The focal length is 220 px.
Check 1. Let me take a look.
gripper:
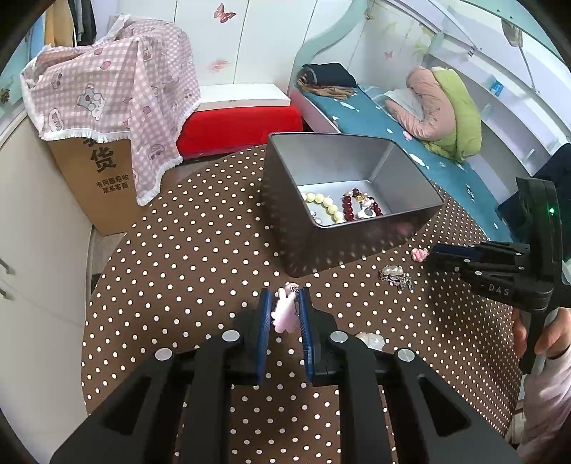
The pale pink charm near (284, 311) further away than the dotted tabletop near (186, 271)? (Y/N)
N.
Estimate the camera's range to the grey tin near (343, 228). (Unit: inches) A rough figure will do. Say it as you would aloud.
Five inches.
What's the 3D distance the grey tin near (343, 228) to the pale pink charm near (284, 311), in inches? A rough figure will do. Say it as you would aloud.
Two inches.
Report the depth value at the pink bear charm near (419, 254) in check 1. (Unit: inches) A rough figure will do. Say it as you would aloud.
Eight inches.
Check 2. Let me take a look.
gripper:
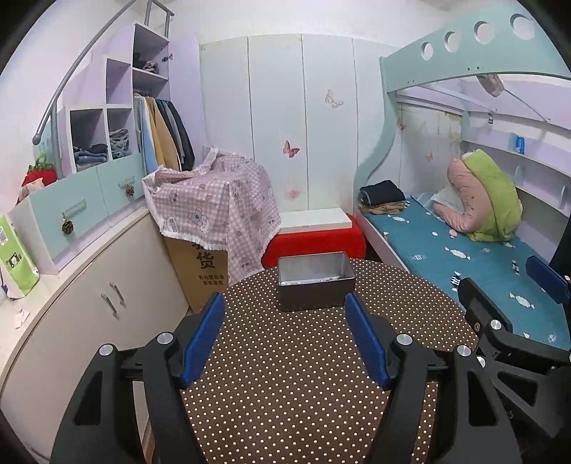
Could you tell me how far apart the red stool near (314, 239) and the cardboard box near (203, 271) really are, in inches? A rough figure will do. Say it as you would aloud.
Thirty inches.
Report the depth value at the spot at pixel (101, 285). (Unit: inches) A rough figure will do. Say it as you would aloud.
Twenty-three inches.
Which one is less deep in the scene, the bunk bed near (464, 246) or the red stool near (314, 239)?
The bunk bed.
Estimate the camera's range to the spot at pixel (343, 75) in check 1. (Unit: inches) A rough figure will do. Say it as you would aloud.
Forty-two inches.
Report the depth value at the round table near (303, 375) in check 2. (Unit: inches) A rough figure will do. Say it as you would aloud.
Eleven inches.
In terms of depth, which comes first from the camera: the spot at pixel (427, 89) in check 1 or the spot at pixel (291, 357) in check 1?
The spot at pixel (291, 357) in check 1.
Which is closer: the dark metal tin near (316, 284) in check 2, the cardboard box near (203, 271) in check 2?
The dark metal tin.
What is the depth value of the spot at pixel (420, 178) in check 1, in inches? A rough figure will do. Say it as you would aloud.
Seven inches.
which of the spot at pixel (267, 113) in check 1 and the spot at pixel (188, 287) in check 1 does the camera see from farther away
The spot at pixel (267, 113) in check 1.
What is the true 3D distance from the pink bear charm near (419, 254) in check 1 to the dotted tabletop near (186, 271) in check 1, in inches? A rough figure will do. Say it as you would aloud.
Nine inches.
